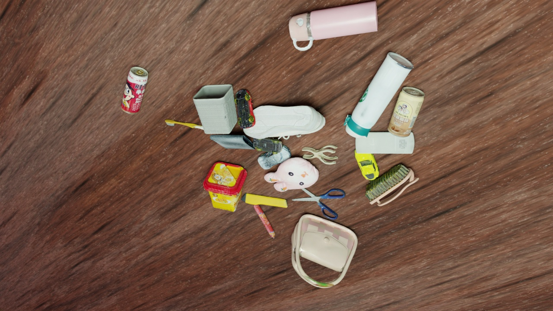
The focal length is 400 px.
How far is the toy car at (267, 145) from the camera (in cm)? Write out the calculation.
Edges: (252, 142), (282, 147)
True size: about 8.6 cm
Size in pixels = sqrt((282 - 252)^2 + (147 - 142)^2) = 30 px
Depth = focal length * true size / size in pixels = 400 * 8.6 / 30 = 114.7 cm
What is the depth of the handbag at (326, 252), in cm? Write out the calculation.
Edges: (332, 221), (307, 282)
True size: about 19.7 cm
Size in pixels = sqrt((332 - 307)^2 + (282 - 221)^2) = 66 px
Depth = focal length * true size / size in pixels = 400 * 19.7 / 66 = 119.4 cm
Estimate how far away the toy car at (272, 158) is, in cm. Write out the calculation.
Edges: (259, 164), (289, 149)
True size: about 9.9 cm
Size in pixels = sqrt((289 - 259)^2 + (164 - 149)^2) = 34 px
Depth = focal length * true size / size in pixels = 400 * 9.9 / 34 = 116.5 cm
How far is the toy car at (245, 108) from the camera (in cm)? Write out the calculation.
Edges: (242, 89), (247, 128)
True size: about 10.8 cm
Size in pixels = sqrt((247 - 242)^2 + (128 - 89)^2) = 39 px
Depth = focal length * true size / size in pixels = 400 * 10.8 / 39 = 110.8 cm
